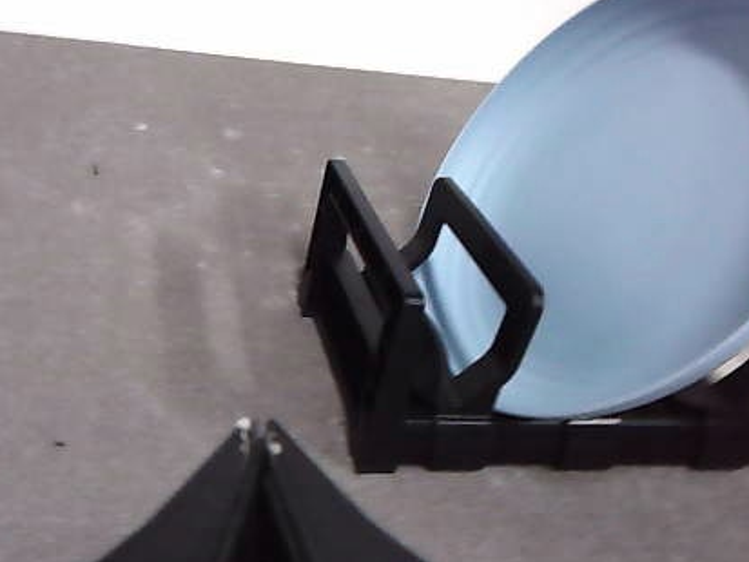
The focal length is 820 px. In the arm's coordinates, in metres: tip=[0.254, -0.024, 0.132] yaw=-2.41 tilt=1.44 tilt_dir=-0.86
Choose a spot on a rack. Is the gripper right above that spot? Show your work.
Rack: at (423, 416)
Spot straight below the gripper: below the image
Gap right in the image ≈ 0.078 m
Gap up in the image ≈ 0.149 m
Image right, in the arm's axes = (cos(yaw), sin(yaw)) = (cos(-2.41), sin(-2.41)) = (-0.744, -0.668)
Image up, in the arm's axes = (-sin(yaw), cos(yaw)) = (0.668, -0.744)
Move = gap right × image right + gap up × image up = 0.078 × (-0.744, -0.668) + 0.149 × (0.668, -0.744) = (0.041, -0.163) m
Target = tip + move = (0.254, -0.024) + (0.041, -0.163) = (0.295, -0.187) m
Distance to move = √(0.041² + (-0.163)²) = 0.168 m
Lined up (within 0.02 m)? 0.168 ≥ 0.02, so no
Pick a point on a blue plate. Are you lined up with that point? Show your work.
Blue plate: at (646, 155)
Spot straight below the gripper: below the image
Gap right in the image ≈ 0.165 m
Gap up in the image ≈ 0.228 m
Image right, in the arm's axes = (cos(yaw), sin(yaw)) = (cos(-2.41), sin(-2.41)) = (-0.744, -0.668)
Image up, in the arm's axes = (-sin(yaw), cos(yaw)) = (0.668, -0.744)
Move = gap right × image right + gap up × image up = 0.165 × (-0.744, -0.668) + 0.228 × (0.668, -0.744) = (0.030, -0.280) m
Target = tip + move = (0.254, -0.024) + (0.030, -0.280) = (0.284, -0.304) m
Distance to move = √(0.030² + (-0.280)²) = 0.282 m
Lined up (within 0.02 m)? 0.282 ≥ 0.02, so no
